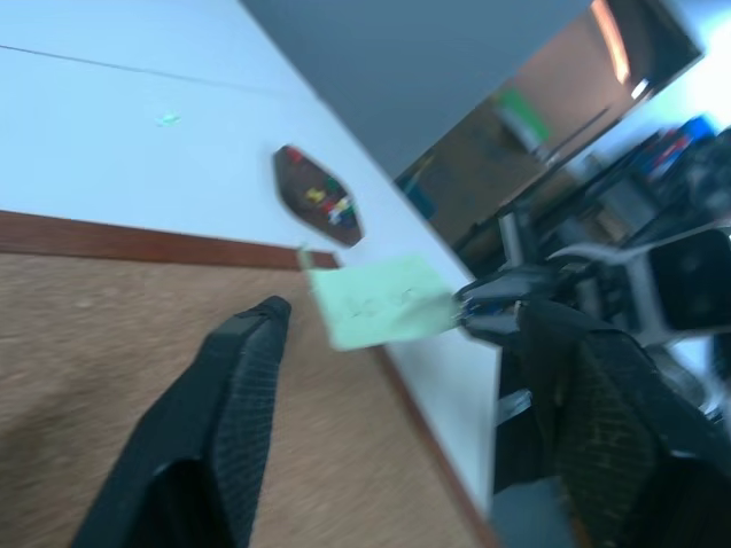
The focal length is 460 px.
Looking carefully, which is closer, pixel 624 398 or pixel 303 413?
pixel 624 398

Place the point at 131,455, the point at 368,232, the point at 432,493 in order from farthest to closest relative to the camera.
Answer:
the point at 368,232
the point at 432,493
the point at 131,455

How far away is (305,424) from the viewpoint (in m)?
0.21

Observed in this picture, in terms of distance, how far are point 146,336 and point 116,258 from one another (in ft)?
0.12

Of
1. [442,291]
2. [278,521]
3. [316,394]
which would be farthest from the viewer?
[316,394]

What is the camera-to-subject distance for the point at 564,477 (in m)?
0.08

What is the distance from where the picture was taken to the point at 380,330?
0.19 meters

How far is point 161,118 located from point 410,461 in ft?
0.87

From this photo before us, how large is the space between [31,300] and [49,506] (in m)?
0.07

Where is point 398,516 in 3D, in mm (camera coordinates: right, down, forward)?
(16, 119, 220)

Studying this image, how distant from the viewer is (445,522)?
0.807 feet

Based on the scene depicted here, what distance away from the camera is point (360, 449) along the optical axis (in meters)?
0.23

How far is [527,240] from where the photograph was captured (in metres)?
0.24

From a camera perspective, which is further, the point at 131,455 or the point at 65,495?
the point at 65,495

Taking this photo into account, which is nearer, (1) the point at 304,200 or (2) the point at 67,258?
(2) the point at 67,258

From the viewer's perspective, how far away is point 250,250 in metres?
0.26

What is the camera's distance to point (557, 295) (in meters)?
0.22

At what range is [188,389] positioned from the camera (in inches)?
2.61

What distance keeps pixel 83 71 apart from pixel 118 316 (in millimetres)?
179

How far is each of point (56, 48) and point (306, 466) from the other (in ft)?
0.89

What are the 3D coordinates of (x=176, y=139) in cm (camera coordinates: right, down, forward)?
(-12.4, -8.9, 29.6)

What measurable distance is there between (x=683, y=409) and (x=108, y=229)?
20.5 centimetres

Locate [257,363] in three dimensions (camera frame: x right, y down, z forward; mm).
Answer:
(-19, 16, 79)
